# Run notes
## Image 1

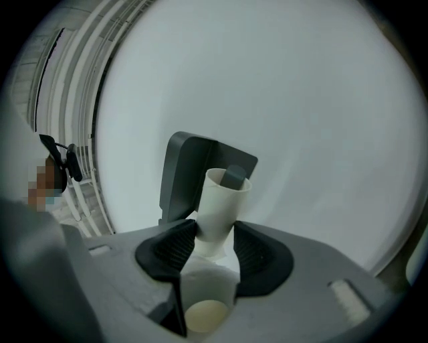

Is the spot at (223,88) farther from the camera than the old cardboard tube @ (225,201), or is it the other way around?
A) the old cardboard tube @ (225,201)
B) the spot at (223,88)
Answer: B
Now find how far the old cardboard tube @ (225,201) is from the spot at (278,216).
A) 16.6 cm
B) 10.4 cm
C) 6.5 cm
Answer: A
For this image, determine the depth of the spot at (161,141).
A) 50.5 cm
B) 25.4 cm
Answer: B
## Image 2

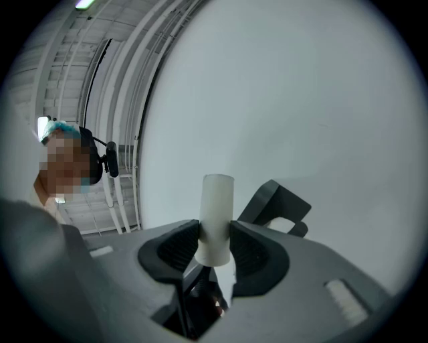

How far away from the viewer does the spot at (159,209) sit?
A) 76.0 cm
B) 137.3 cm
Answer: A
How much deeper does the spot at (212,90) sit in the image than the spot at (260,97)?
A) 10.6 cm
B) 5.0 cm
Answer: A
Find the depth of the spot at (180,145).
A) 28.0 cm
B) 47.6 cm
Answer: B
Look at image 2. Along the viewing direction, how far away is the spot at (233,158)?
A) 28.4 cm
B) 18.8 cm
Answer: A
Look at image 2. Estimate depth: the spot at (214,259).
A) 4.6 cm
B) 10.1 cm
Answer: B
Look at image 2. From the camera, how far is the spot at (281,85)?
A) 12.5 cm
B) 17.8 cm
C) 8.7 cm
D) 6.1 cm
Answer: B
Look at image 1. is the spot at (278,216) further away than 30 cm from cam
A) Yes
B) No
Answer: B
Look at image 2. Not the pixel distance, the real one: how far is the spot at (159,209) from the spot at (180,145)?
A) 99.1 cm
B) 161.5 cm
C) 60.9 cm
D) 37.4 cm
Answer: C
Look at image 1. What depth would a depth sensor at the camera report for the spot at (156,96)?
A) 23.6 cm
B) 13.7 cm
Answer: A
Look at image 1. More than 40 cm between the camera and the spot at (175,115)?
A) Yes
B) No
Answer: B
